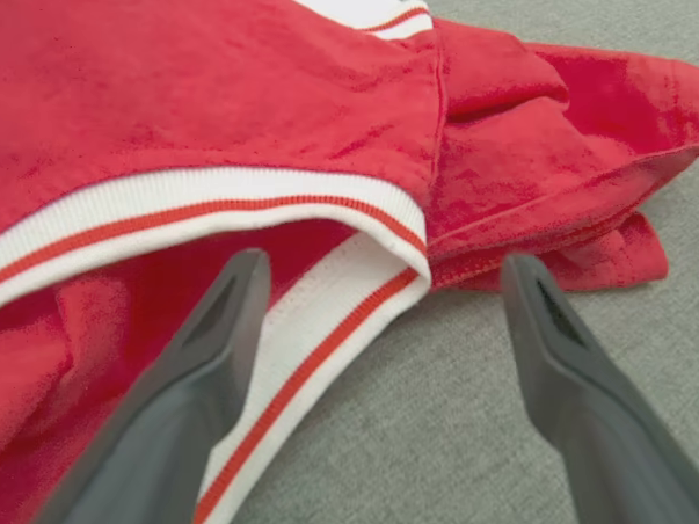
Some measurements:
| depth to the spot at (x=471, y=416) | 5.8 inches. |
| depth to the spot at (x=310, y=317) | 5.2 inches. |
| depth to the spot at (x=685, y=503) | 2.4 inches. |
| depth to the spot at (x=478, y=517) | 5.3 inches. |
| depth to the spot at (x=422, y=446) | 5.6 inches. |
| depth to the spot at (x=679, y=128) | 7.0 inches. |
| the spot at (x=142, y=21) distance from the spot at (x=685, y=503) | 5.7 inches. |
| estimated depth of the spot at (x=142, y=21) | 5.4 inches. |
